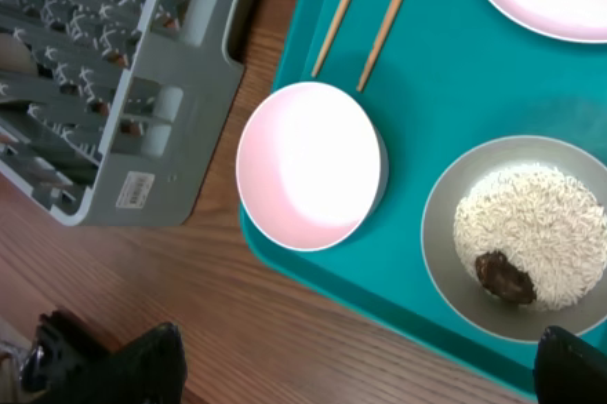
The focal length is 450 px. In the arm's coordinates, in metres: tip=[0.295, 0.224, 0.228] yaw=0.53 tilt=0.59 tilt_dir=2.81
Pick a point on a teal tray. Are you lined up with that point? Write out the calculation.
Teal tray: pixel (476, 82)
Where the gripper would land: (490, 241)
Error right in the picture ~ -0.012 m
Error up in the picture ~ 0.109 m
Picture right, in the arm's axes = (cos(yaw), sin(yaw)) = (cos(0.53), sin(0.53)) = (0.863, 0.506)
Picture up, in the arm's axes = (-sin(yaw), cos(yaw)) = (-0.506, 0.863)
Move = error right * picture right + error up * picture up = -0.012 * (0.863, 0.506) + 0.109 * (-0.506, 0.863) = (-0.066, 0.088) m
Target = tip + move = (0.295, 0.224) + (-0.066, 0.088) = (0.229, 0.312) m
Distance to move = sqrt((-0.066)**2 + 0.088**2) = 0.110 m
Lined up (within 0.02 m)? 0.110 >= 0.02, so no
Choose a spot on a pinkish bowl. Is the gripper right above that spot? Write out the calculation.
Pinkish bowl: pixel (311, 157)
Where the gripper would land: (490, 241)
Error right in the picture ~ -0.140 m
Error up in the picture ~ 0.059 m
Picture right, in the arm's axes = (cos(yaw), sin(yaw)) = (cos(0.53), sin(0.53)) = (0.863, 0.506)
Picture up, in the arm's axes = (-sin(yaw), cos(yaw)) = (-0.506, 0.863)
Move = error right * picture right + error up * picture up = -0.140 * (0.863, 0.506) + 0.059 * (-0.506, 0.863) = (-0.151, -0.020) m
Target = tip + move = (0.295, 0.224) + (-0.151, -0.020) = (0.144, 0.204) m
Distance to move = sqrt((-0.151)**2 + (-0.020)**2) = 0.152 m
Lined up (within 0.02 m)? 0.152 >= 0.02, so no
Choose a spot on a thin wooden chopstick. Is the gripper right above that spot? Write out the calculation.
Thin wooden chopstick: pixel (381, 36)
Where the gripper would land: (490, 241)
Error right in the picture ~ -0.082 m
Error up in the picture ~ 0.149 m
Picture right, in the arm's axes = (cos(yaw), sin(yaw)) = (cos(0.53), sin(0.53)) = (0.863, 0.506)
Picture up, in the arm's axes = (-sin(yaw), cos(yaw)) = (-0.506, 0.863)
Move = error right * picture right + error up * picture up = -0.082 * (0.863, 0.506) + 0.149 * (-0.506, 0.863) = (-0.146, 0.087) m
Target = tip + move = (0.295, 0.224) + (-0.146, 0.087) = (0.149, 0.311) m
Distance to move = sqrt((-0.146)**2 + 0.087**2) = 0.170 m
Lined up (within 0.02 m)? 0.170 >= 0.02, so no
